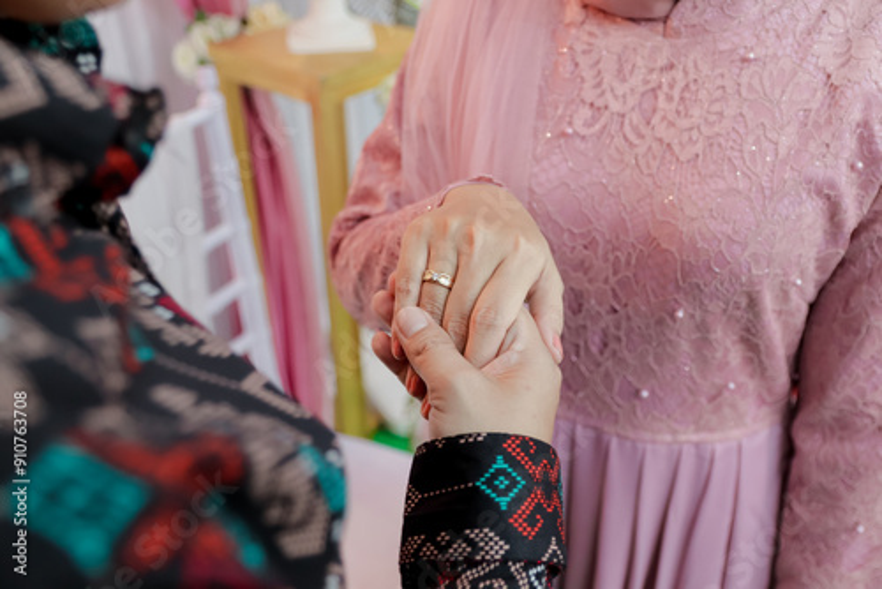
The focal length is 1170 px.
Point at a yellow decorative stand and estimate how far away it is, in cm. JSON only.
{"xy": [330, 156], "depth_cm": 203.9}
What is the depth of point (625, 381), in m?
1.170
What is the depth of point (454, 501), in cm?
84.2
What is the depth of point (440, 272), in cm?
102.1
